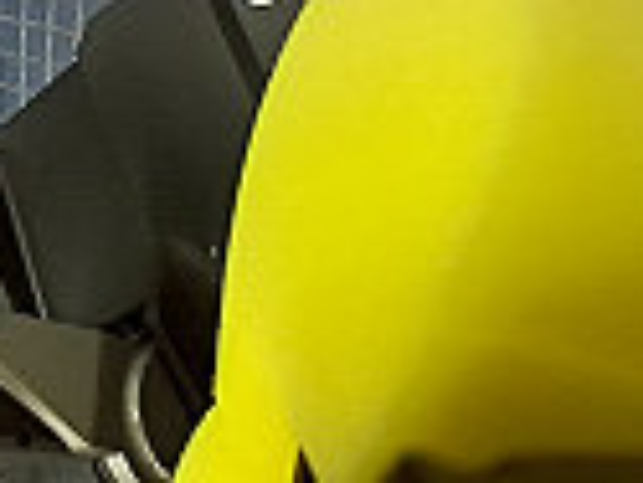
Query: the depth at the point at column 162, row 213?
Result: About 13.2 in.
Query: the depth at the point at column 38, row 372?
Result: About 9.5 in.
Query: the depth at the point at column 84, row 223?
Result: About 15.7 in.
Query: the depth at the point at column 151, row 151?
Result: About 13.0 in.
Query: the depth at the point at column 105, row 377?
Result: About 10.6 in.
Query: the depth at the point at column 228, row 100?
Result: About 12.0 in.
